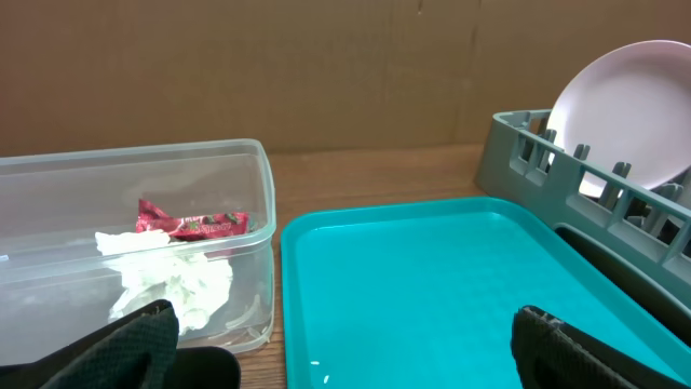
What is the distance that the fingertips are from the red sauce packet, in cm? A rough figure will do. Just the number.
29

